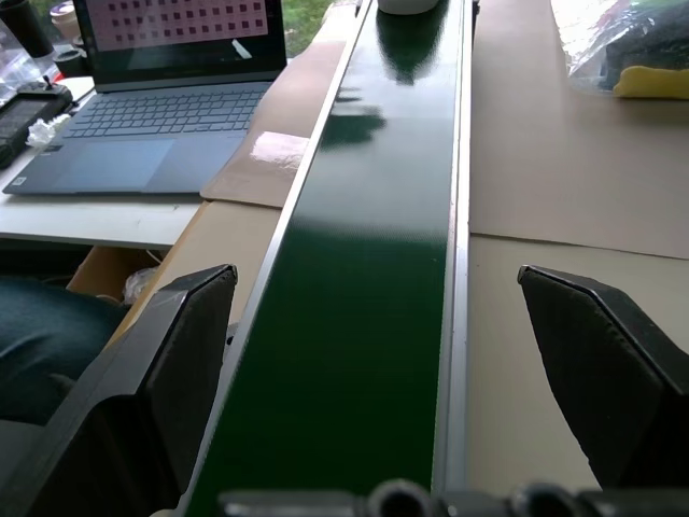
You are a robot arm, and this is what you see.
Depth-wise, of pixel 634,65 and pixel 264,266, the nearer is pixel 264,266.
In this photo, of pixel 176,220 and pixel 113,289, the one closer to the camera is pixel 176,220.
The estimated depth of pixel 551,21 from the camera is 46 cm.
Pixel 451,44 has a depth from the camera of 30 cm.
